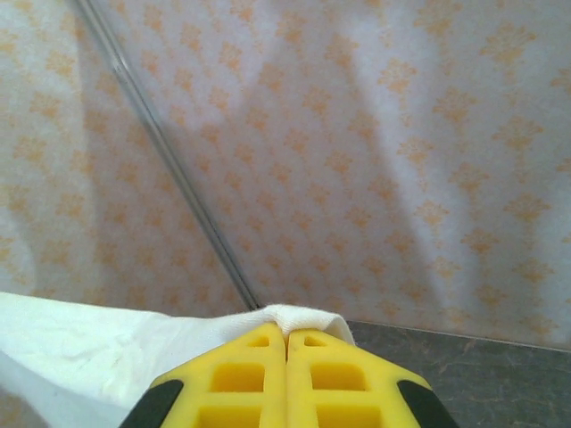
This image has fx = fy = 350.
3D distance between pixel column 546, row 207 and pixel column 20, row 104 ... 90.9 cm
pixel column 177, row 376 depth ... 6.5 cm
pixel column 20, row 104 distance from lens ... 63.8 cm
d(pixel column 341, row 111, pixel column 256, row 299) ... 66.4 cm
pixel column 243, row 99 depth estimate ... 68.4 cm
